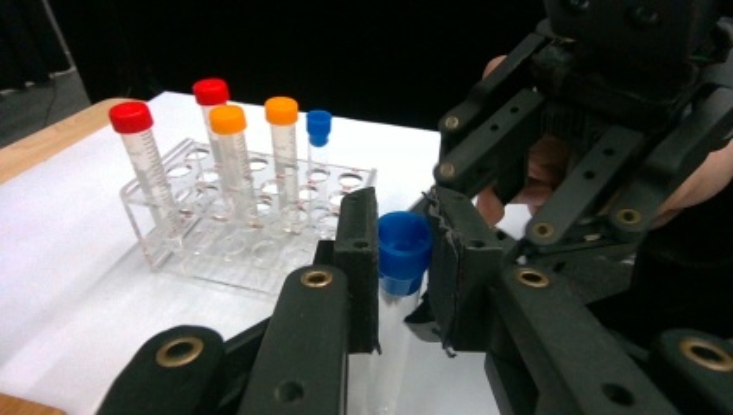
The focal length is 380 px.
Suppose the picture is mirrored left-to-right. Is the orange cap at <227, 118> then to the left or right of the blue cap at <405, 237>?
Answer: right
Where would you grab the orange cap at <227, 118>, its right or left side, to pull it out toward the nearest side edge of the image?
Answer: left
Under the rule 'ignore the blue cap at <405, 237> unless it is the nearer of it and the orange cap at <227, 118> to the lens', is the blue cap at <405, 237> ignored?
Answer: no
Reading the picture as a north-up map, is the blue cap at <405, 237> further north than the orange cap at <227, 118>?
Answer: no
